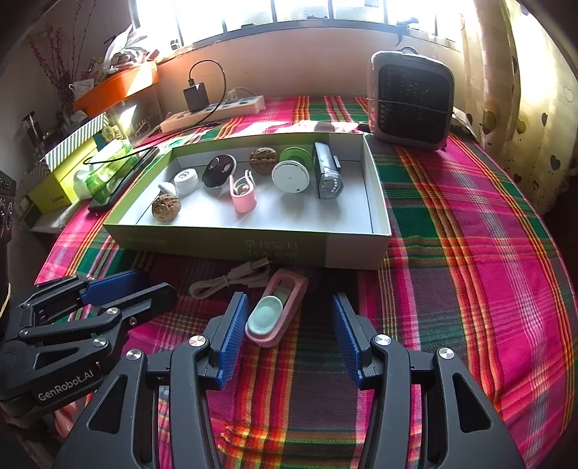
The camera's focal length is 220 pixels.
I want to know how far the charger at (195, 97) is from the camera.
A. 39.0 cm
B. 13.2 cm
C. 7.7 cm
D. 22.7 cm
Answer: A
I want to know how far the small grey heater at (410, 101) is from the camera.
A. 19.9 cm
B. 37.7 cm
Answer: A
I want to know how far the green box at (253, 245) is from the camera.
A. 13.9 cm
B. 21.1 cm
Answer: A
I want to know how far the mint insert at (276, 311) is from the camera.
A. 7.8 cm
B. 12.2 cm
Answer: B
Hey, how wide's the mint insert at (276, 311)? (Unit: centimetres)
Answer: 1.5 cm
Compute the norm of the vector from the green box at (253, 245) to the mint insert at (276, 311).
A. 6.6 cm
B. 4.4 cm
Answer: B
